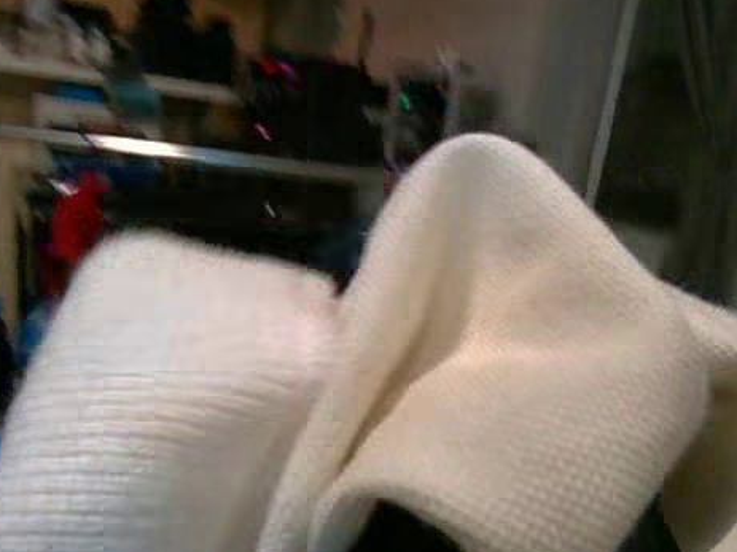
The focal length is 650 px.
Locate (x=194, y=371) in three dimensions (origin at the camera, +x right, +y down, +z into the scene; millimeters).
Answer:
(-17, 9, 64)

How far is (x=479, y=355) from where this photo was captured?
68 mm

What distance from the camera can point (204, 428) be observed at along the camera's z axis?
0.061 meters

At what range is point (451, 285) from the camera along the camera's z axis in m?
0.074

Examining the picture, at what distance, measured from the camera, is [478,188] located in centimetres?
7.6

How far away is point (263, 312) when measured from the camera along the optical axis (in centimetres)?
7.2

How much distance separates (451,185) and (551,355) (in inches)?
0.95

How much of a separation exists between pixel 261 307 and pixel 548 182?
36 millimetres

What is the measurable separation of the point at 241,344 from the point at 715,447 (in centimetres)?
5.6

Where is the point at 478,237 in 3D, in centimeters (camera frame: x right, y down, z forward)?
(1.3, -0.4, 7.5)

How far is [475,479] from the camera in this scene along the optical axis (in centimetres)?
5.6

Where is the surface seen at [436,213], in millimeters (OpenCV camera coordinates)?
(8, -7, 75)

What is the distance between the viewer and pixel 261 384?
0.211 ft

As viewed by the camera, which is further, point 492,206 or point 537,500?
point 492,206

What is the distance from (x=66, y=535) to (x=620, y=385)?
5.2 centimetres

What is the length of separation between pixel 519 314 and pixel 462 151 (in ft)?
0.072

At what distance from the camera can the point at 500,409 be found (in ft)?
0.199

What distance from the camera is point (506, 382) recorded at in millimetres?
63
